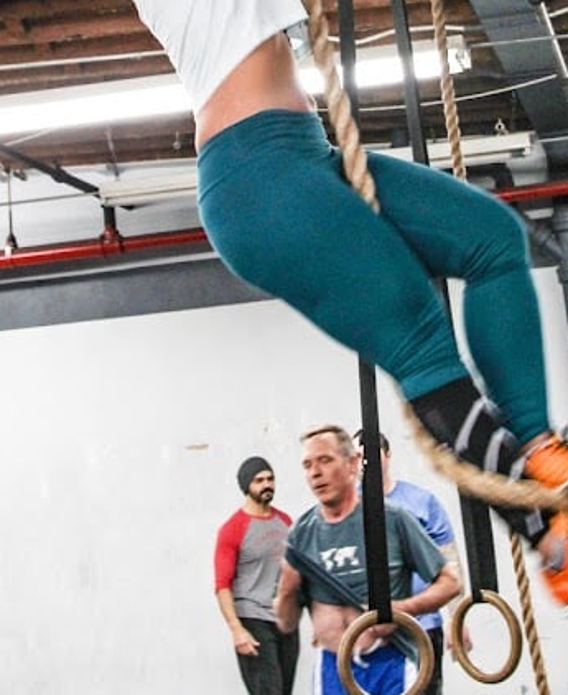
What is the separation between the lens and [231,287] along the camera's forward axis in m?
9.04

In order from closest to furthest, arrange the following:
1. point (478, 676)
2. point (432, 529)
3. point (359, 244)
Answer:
point (359, 244) < point (478, 676) < point (432, 529)

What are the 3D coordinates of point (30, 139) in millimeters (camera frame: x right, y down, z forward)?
(-1465, -1203, 8143)

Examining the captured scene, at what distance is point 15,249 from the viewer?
30.0 feet

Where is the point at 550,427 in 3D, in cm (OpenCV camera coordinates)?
(39, 11, 206)

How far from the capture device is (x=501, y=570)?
359 inches

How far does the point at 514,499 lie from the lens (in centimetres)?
187

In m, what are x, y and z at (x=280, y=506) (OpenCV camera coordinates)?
(-0.02, 0.97, 8.84)

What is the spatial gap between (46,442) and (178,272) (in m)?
1.36

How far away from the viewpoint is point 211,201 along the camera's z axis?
2.10 m

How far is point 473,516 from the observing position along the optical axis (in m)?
3.17

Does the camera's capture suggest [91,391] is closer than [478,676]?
No

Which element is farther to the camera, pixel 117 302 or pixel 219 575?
pixel 117 302

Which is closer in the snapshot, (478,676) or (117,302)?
(478,676)

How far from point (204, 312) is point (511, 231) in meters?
7.07

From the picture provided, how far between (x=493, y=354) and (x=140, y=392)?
7157 millimetres

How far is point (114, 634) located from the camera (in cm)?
891

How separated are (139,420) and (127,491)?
0.44 m

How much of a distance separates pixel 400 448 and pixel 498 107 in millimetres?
2215

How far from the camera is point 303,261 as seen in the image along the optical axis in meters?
2.00

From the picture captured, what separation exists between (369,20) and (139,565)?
13.0ft

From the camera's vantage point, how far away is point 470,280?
208cm

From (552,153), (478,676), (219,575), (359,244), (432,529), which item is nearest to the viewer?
(359,244)
